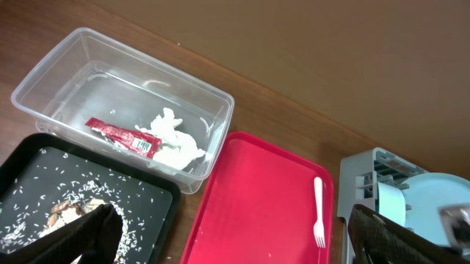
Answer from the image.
[request] Tell the distance of the fingers tips to the red wrapper at (x=139, y=141).
[reply] Distance is 0.390 m.
